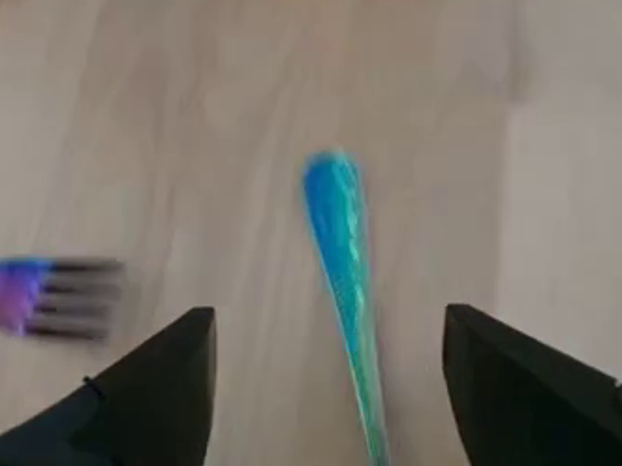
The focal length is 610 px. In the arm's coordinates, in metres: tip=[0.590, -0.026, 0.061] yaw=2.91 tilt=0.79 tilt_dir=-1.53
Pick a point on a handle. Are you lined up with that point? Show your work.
Handle: pixel (344, 292)
Where the gripper would land if lowered straight down: (364, 375)
Error right in the picture ≈ -0.004 m
Error up in the picture ≈ 0.022 m
Picture right, in the arm's axes = (cos(yaw), sin(yaw)) = (cos(2.91), sin(2.91)) = (-0.973, 0.230)
Picture up, in the arm's axes = (-sin(yaw), cos(yaw)) = (-0.230, -0.973)
Move = error right * picture right + error up * picture up = -0.004 * (-0.973, 0.230) + 0.022 * (-0.230, -0.973) = (-0.001, -0.022) m
Goal = tip + move = (0.590, -0.026) + (-0.001, -0.022) = (0.589, -0.048) m
Distance to move = sqrt((-0.001)^2 + (-0.022)^2) = 0.022 m
Lined up (within 0.02 m)? 0.022 >= 0.02, so no
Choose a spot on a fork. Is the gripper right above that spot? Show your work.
Fork: pixel (14, 288)
Where the gripper would land if lowered straight down: (364, 375)
Error right in the picture ≈ -0.108 m
Error up in the picture ≈ 0.030 m
Picture right, in the arm's axes = (cos(yaw), sin(yaw)) = (cos(2.91), sin(2.91)) = (-0.973, 0.230)
Picture up, in the arm's axes = (-sin(yaw), cos(yaw)) = (-0.230, -0.973)
Move = error right * picture right + error up * picture up = -0.108 * (-0.973, 0.230) + 0.030 * (-0.230, -0.973) = (0.098, -0.054) m
Goal = tip + move = (0.590, -0.026) + (0.098, -0.054) = (0.688, -0.080) m
Distance to move = sqrt(0.098^2 + (-0.054)^2) = 0.112 m
Lined up (within 0.02 m)? 0.112 >= 0.02, so no
